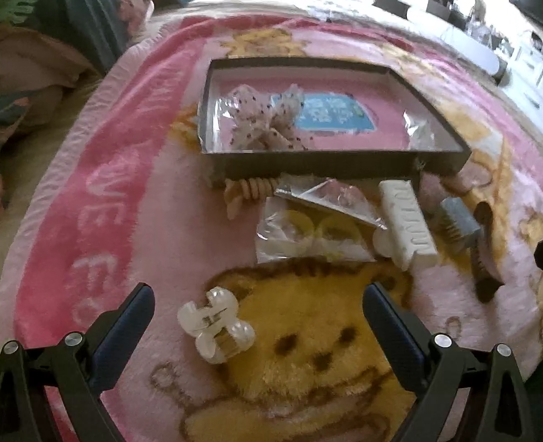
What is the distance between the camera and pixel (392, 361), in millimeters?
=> Roughly 78 millimeters from the viewpoint.
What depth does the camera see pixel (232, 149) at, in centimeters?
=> The depth is 22.4 centimeters.
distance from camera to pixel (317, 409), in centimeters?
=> I'd estimate 12.5 centimeters.
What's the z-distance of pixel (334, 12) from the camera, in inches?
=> I'd say 27.8 inches.
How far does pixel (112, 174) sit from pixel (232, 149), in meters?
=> Roughly 0.132 meters in a straight line.
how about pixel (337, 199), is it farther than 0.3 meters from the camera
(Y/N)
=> N.
